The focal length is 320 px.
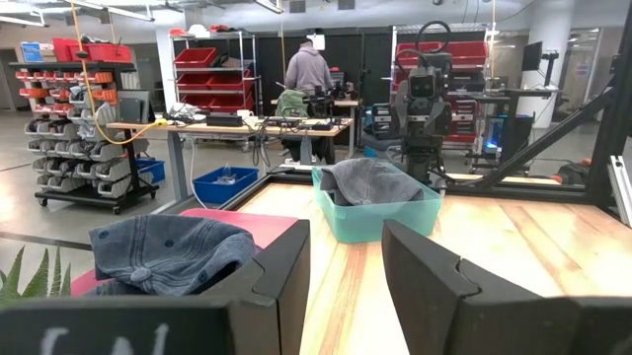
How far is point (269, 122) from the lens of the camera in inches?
92.86

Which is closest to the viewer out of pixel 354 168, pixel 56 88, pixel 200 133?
pixel 354 168

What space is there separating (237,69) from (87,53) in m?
2.449

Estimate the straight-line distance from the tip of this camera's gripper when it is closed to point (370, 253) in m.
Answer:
0.401

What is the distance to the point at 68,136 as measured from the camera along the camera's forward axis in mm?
2658

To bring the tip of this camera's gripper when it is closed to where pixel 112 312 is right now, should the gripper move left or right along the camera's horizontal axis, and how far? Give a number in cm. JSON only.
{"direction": "left", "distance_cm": 3.3}

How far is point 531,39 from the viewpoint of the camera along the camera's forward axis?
3721 mm

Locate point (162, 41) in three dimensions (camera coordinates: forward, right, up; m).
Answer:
(4.942, -2.437, 2.168)

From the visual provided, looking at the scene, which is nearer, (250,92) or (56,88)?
(56,88)

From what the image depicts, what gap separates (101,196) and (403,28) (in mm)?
3815

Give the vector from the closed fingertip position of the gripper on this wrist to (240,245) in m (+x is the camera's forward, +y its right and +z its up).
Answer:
(0.218, -0.090, -0.047)

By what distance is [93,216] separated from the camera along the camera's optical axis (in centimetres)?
274.3

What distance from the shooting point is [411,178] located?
555 mm

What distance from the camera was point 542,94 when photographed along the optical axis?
3405 millimetres

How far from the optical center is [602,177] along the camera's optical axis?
0.650 m

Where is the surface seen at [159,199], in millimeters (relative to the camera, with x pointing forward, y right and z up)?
(3075, -1539, -183)

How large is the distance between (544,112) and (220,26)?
14.348ft

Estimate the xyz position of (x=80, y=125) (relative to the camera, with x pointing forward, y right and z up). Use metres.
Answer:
(2.575, -1.940, 0.449)

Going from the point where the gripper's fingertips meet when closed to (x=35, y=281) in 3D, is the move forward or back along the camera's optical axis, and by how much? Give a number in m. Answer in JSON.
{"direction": "forward", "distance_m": 0.116}

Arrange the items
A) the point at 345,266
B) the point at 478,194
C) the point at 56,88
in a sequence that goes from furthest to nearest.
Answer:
the point at 56,88, the point at 478,194, the point at 345,266

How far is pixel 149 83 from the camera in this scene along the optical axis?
5.107 metres

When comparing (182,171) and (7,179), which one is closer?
(182,171)

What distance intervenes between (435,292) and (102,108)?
3017 millimetres

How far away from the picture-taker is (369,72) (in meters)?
4.122

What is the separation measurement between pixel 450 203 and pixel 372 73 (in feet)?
12.248

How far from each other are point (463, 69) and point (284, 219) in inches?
150.64

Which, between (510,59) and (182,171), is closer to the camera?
(182,171)
